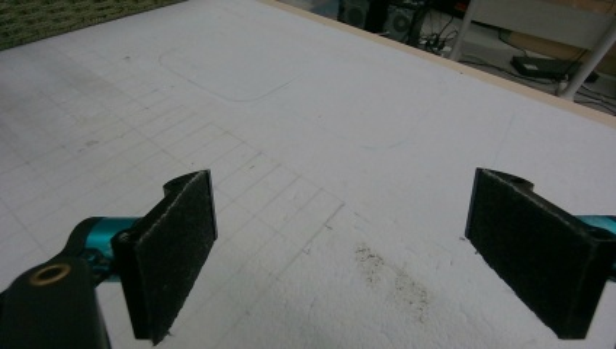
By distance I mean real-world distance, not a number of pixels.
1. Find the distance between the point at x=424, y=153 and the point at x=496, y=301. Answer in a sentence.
The vector from the point at x=424, y=153 to the point at x=496, y=301 has a length of 4.9 in.
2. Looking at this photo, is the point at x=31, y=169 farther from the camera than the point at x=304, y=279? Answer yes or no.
Yes
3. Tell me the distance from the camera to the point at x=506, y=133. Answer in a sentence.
The estimated depth of the point at x=506, y=133 from the camera is 11.6 in.
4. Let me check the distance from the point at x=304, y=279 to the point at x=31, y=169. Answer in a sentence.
A string stretched from the point at x=304, y=279 to the point at x=31, y=169 would measure 8.2 in.
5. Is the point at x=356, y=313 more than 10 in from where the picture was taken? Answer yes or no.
No
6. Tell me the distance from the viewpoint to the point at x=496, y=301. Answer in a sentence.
From where the picture was taken, the point at x=496, y=301 is about 7.0 in away.
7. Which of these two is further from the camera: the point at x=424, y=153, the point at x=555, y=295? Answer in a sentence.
Out of the point at x=424, y=153 and the point at x=555, y=295, the one further from the camera is the point at x=424, y=153.
